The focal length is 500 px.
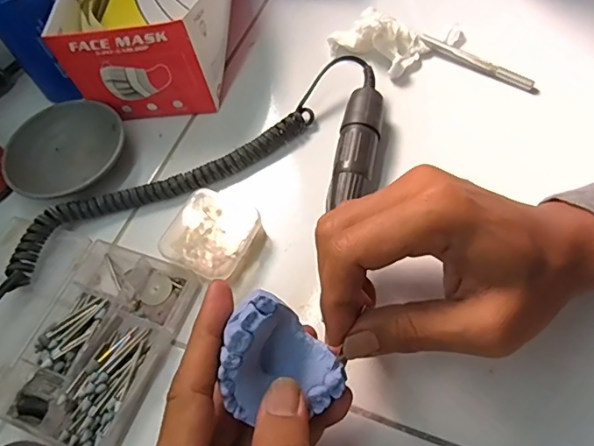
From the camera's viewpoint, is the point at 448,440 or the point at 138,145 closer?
the point at 448,440

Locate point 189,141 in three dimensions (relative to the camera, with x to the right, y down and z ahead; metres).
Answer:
(-0.085, -0.065, 0.400)

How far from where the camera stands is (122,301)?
0.330m

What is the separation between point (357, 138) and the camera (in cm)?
34.3

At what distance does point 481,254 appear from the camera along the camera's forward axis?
0.712 ft

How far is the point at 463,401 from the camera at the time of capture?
28.0cm

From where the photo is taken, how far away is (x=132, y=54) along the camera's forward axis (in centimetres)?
35.8

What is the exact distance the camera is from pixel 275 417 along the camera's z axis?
0.730 feet

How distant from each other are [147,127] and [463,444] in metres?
0.319

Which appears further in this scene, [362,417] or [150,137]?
[150,137]

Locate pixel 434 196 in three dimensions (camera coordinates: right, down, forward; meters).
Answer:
(0.060, -0.012, 0.218)

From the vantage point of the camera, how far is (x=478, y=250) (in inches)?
8.54

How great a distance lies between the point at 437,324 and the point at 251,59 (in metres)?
0.303

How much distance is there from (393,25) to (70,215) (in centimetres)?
28.8

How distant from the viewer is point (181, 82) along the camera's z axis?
0.382m

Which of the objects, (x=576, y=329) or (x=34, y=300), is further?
(x=34, y=300)

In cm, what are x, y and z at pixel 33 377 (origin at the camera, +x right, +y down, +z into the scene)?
(-16.1, 9.4, 31.6)

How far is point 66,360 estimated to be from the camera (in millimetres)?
310

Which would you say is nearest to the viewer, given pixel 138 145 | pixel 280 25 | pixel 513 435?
pixel 513 435

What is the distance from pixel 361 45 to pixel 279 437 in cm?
31.3

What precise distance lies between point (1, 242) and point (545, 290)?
35.9 cm

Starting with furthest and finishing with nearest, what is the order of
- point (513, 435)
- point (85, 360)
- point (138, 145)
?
point (138, 145) → point (85, 360) → point (513, 435)

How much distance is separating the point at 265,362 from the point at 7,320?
193 mm
